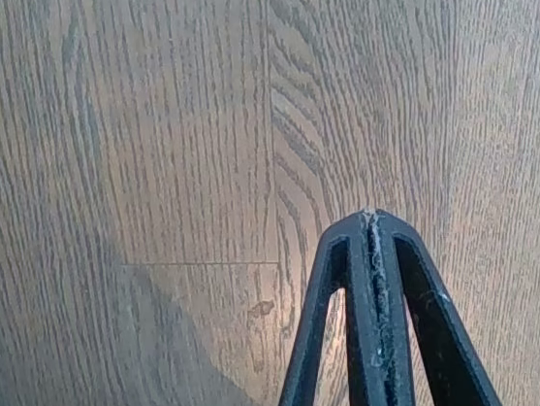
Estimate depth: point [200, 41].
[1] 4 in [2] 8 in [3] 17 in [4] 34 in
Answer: 3
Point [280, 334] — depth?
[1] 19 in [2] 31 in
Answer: 1
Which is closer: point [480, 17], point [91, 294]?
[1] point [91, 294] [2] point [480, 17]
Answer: 2
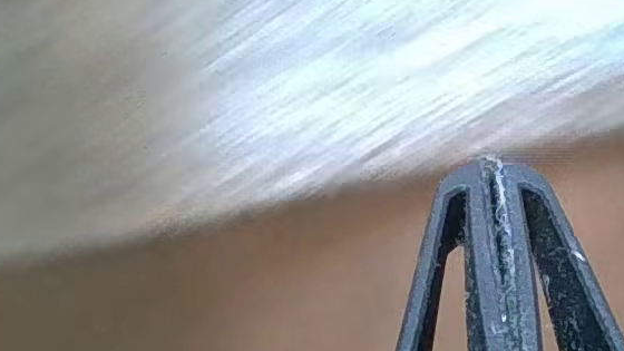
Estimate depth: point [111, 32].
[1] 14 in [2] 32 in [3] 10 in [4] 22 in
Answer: 1
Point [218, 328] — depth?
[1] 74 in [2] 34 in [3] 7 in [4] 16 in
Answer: 4
